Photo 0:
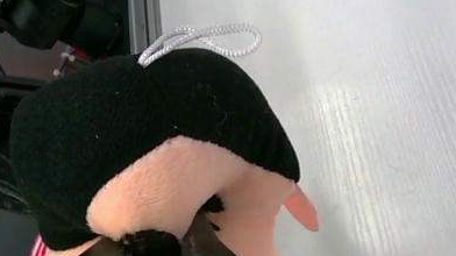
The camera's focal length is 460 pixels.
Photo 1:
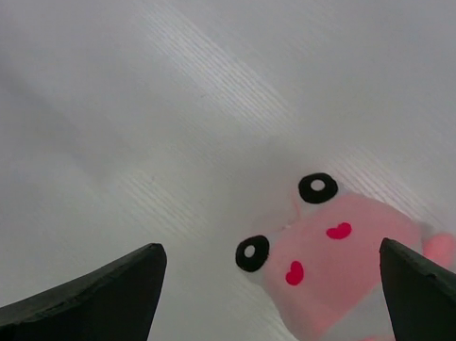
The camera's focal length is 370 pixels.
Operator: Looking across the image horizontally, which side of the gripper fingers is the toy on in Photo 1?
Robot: Right.
